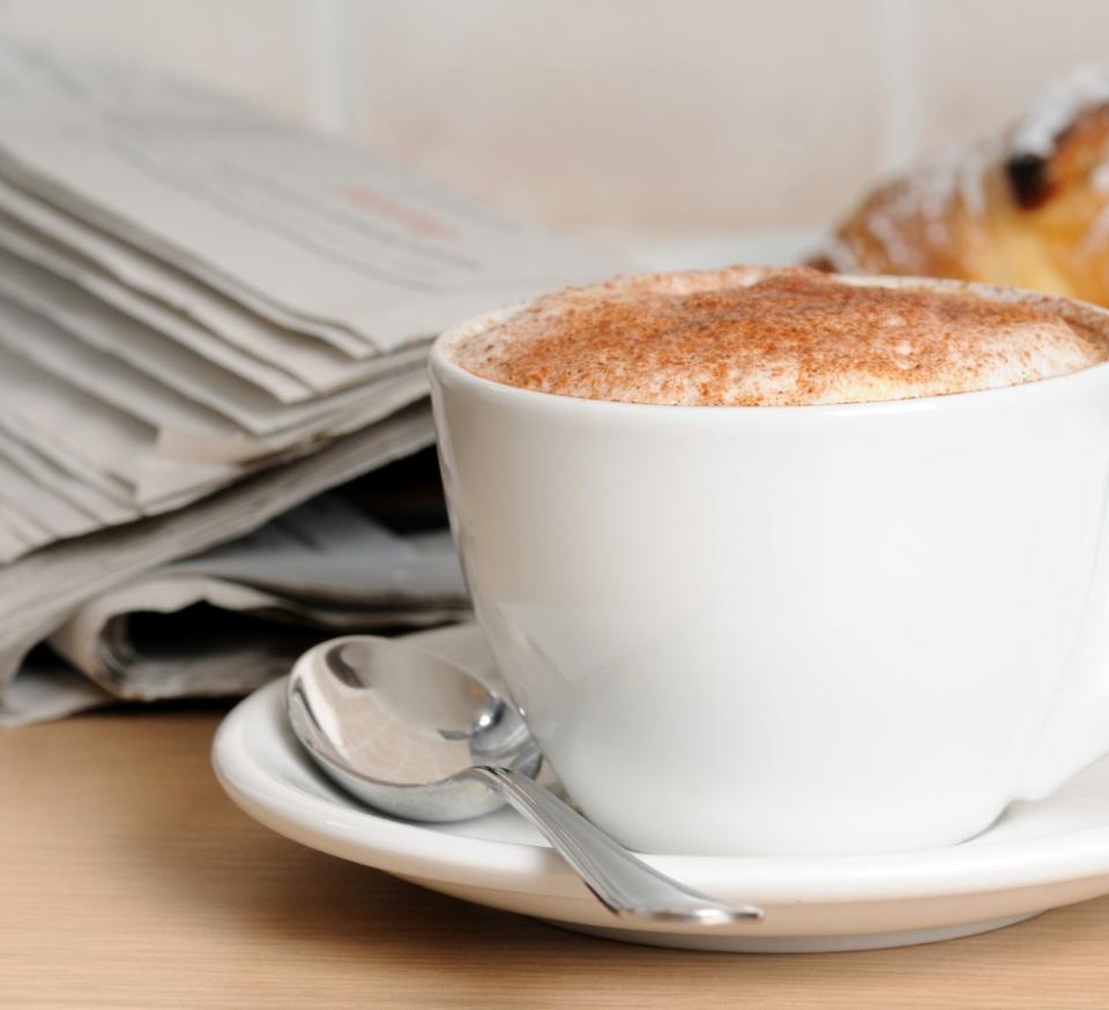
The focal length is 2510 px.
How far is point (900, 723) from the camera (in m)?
0.28
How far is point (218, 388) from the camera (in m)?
0.39
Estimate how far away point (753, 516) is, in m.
0.27
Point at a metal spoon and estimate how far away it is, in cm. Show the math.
Pixel: (461, 764)
Endpoints: (298, 660), (759, 917)
Apparent size = √((759 − 298)² + (917 − 660)²) = 528 px
True size ≈ 6.8 cm
Depth = focal length × true size / apparent size = 2510 × 6.8 / 528 = 32.3 cm
